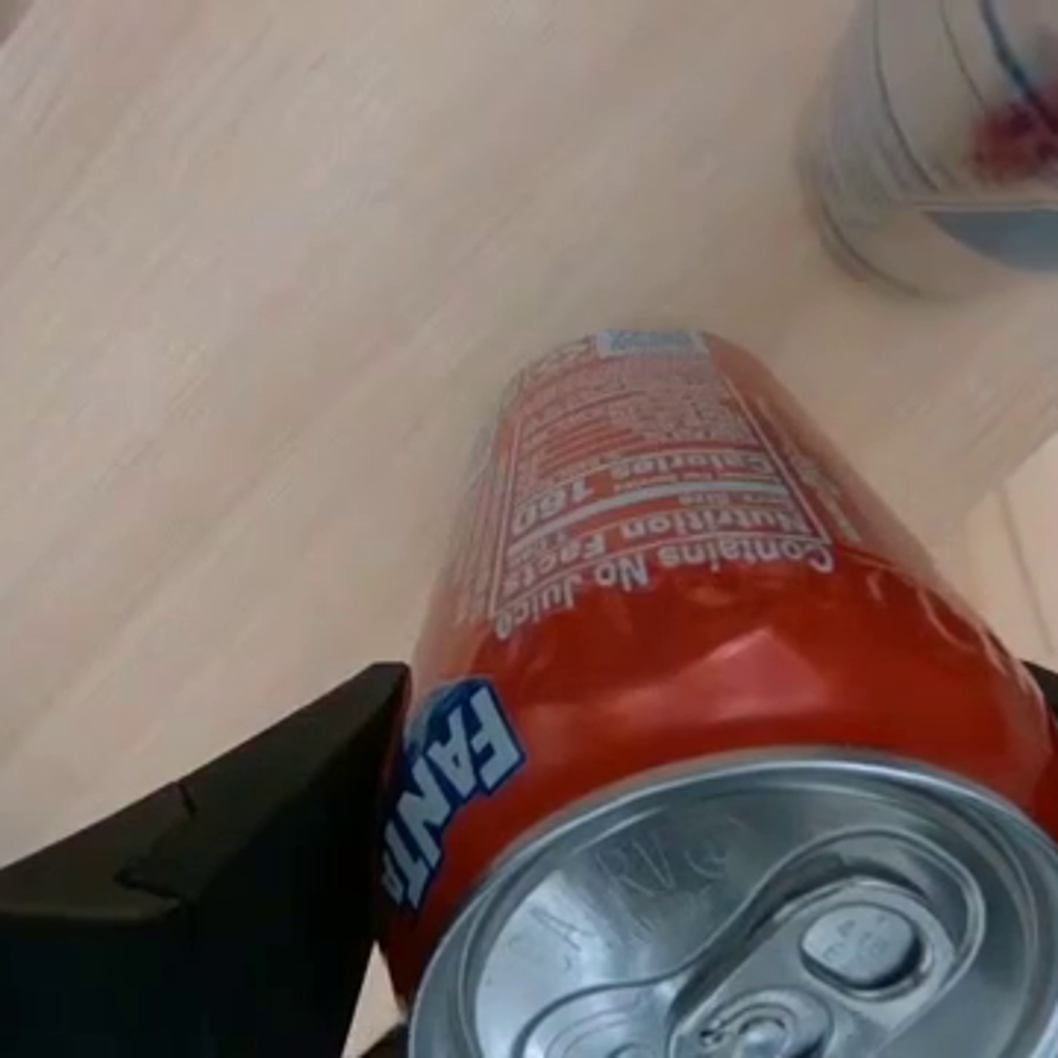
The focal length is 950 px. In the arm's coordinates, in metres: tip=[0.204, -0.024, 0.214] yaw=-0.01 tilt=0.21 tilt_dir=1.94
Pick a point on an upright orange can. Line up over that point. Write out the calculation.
Upright orange can: at (706, 648)
Where the gripper would land: (715, 697)
Error right in the image ≈ -0.001 m
Error up in the image ≈ 0.016 m
Image right, in the arm's axes = (cos(yaw), sin(yaw)) = (cos(-0.01), sin(-0.01)) = (1.000, -0.010)
Image up, in the arm's axes = (-sin(yaw), cos(yaw)) = (0.010, 1.000)
Move = error right * image right + error up * image up = -0.001 * (1.000, -0.010) + 0.016 * (0.010, 1.000) = (-0.001, 0.016) m
Goal = tip + move = (0.204, -0.024) + (-0.001, 0.016) = (0.203, -0.008) m
Distance to move = sqrt((-0.001)^2 + 0.016^2) = 0.016 m
Lined up before the move (within 0.02 m)? 0.016 < 0.02, so yes
